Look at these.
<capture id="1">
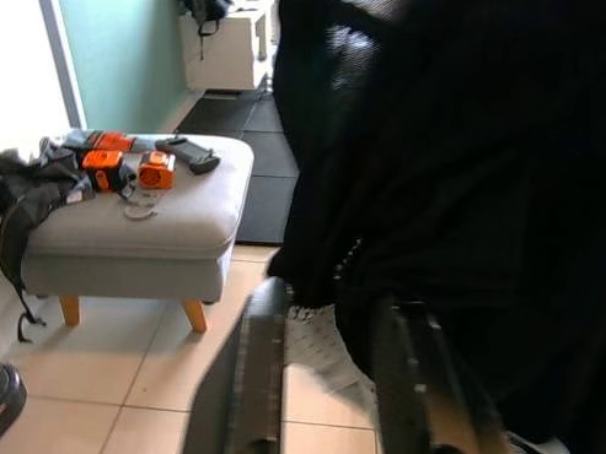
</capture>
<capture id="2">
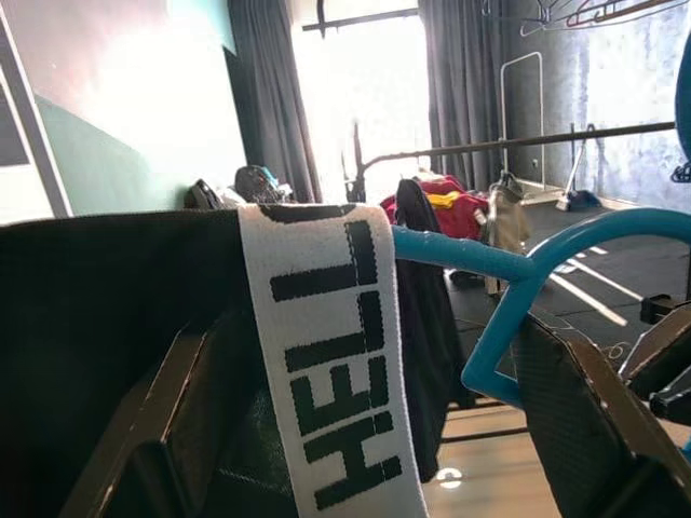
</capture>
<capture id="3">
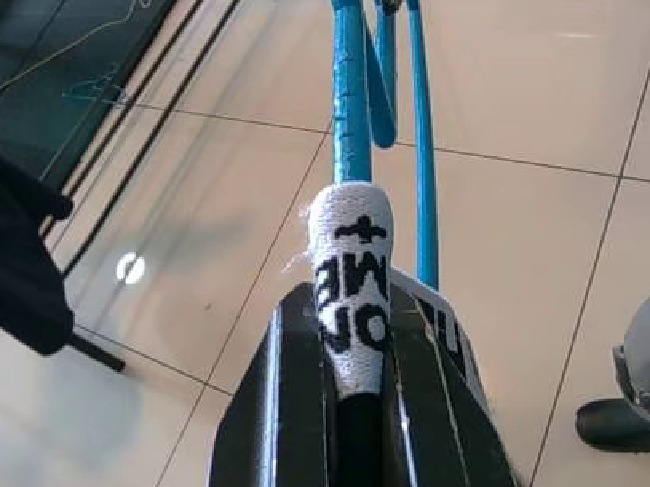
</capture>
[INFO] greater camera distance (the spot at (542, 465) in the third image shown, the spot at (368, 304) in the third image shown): the spot at (542, 465) in the third image shown
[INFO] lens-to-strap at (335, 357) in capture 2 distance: 9.0 centimeters
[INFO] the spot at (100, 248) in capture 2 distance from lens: 9.6 centimeters
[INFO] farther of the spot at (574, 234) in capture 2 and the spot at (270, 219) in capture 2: the spot at (574, 234) in capture 2
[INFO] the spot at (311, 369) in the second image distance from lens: 9.0 centimeters
